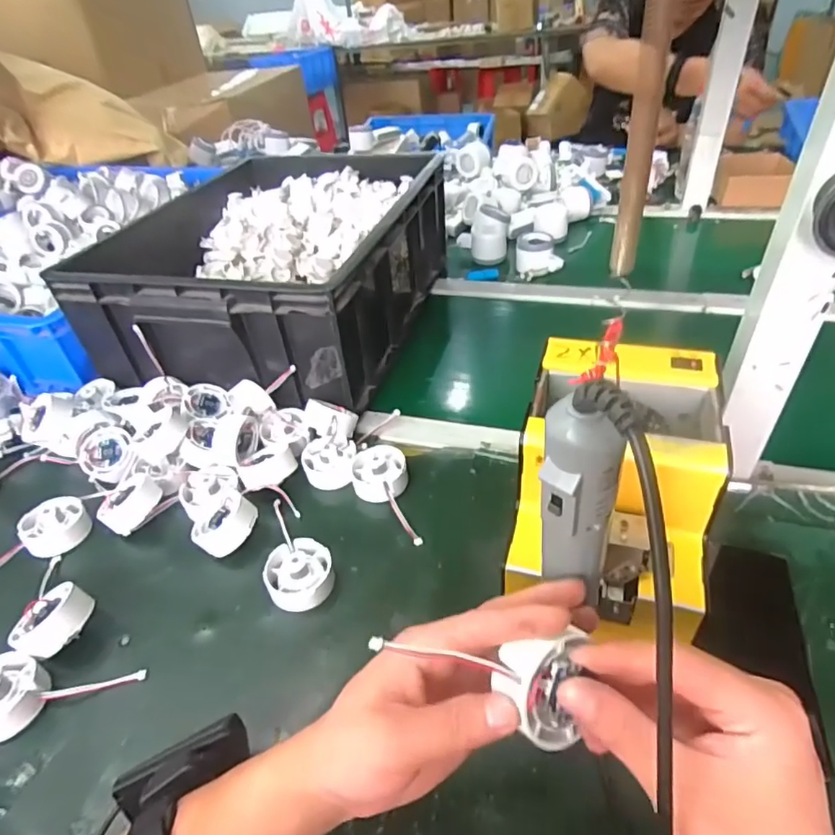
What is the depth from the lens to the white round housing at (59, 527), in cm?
51.7
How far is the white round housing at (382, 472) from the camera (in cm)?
53.6
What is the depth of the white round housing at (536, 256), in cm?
86.8
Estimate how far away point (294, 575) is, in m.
0.440
